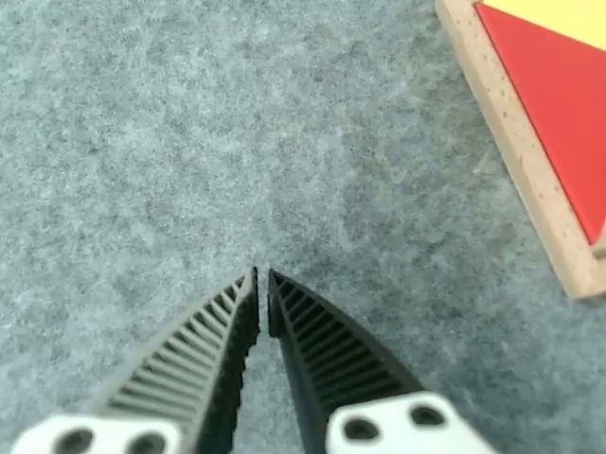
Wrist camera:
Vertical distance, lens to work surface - 0.14 m
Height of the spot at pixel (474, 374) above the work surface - 0.00 m
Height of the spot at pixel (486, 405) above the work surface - 0.00 m
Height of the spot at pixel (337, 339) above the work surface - 0.04 m
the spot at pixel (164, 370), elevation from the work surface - 0.05 m
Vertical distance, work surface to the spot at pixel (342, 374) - 0.05 m
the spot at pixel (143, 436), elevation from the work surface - 0.07 m
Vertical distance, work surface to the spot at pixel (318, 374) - 0.05 m
